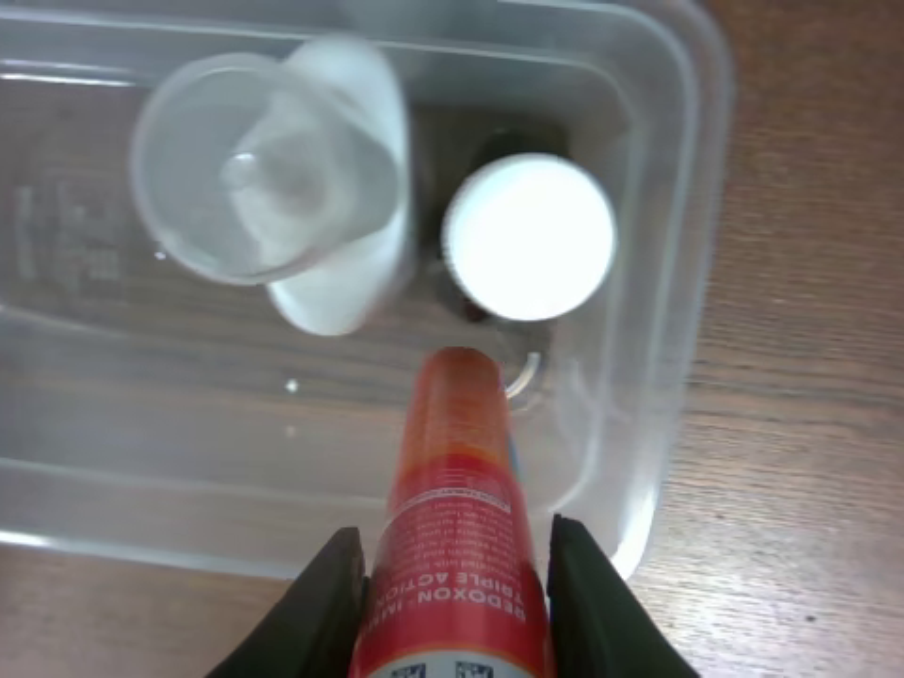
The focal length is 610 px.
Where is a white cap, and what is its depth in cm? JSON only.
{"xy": [530, 234], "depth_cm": 10.8}
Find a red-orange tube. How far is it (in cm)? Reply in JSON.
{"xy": [456, 509], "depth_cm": 9.5}
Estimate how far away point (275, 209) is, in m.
0.09
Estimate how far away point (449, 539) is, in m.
0.09
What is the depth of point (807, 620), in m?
0.25
